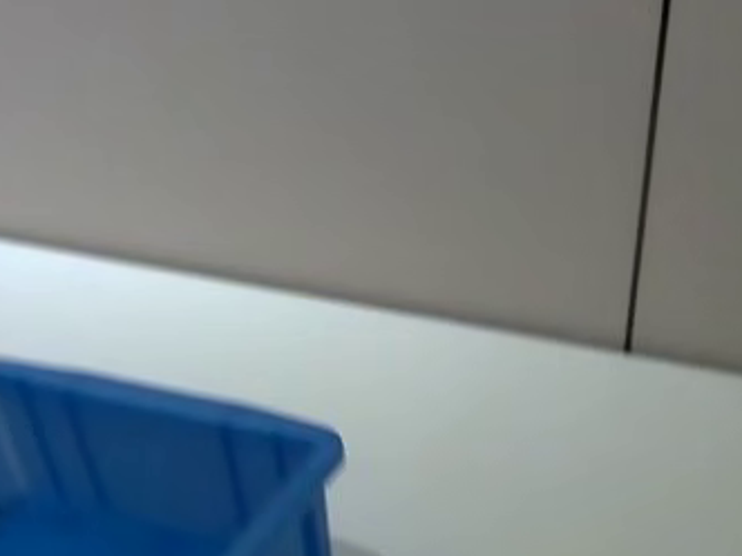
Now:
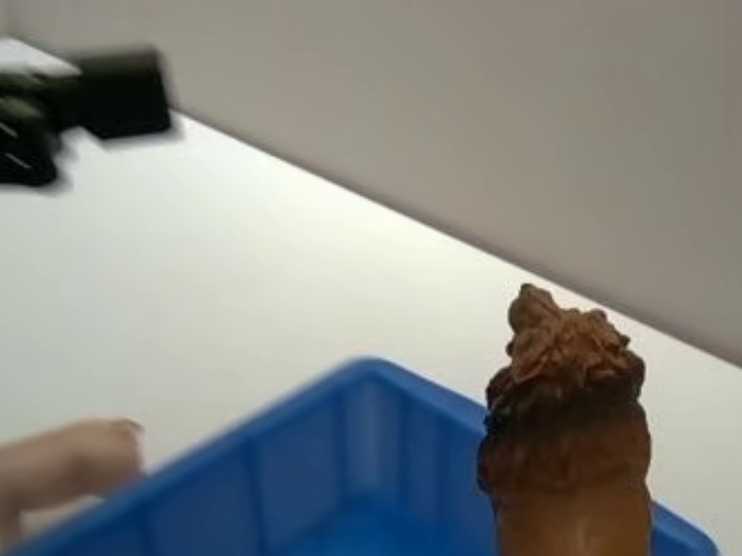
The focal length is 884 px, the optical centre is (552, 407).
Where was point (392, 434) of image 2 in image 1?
[23, 430]
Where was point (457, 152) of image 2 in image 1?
[64, 171]
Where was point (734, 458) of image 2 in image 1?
[388, 386]
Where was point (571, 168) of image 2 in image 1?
[180, 162]
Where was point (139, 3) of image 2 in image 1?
out of view
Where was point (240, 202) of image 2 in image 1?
out of view
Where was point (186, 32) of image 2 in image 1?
out of view
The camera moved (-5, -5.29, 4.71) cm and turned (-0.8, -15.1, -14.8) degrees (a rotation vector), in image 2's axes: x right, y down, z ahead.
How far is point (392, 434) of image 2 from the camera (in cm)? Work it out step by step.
Same point in image 1: (23, 430)
Lens distortion: small
With the camera's turn undone = (23, 430) rotated by (0.8, 15.1, 14.8) degrees = (311, 323)
Shift in y = 323 − 434 = -111 px
Pixels from centre = 323 − 407 = -84 px
Depth = (focal length × move down − pixels from centre × move ahead) ÷ shift = (884 × (-5.29) − (-84) × 4.71) ÷ (-111) = (-4676.36 − (-395.64)) ÷ (-111) = -4280.72 ÷ (-111) = 38.6 cm
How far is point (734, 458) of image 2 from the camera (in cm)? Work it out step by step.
Same point in image 1: (388, 386)
Lens distortion: small
With the camera's turn undone = (388, 386) rotated by (0.8, 15.1, 14.8) degrees = (633, 363)
Shift in x = 633 − 734 = -101 px
Pixels from centre = 633 − 552 = 81 px
Depth = (focal length × move right − pixels from centre × move ahead) ÷ shift = (884 × (-5) − 81 × 4.71) ÷ (-101) = (-4420 − 381.51) ÷ (-101) = -4801.51 ÷ (-101) = 47.5 cm
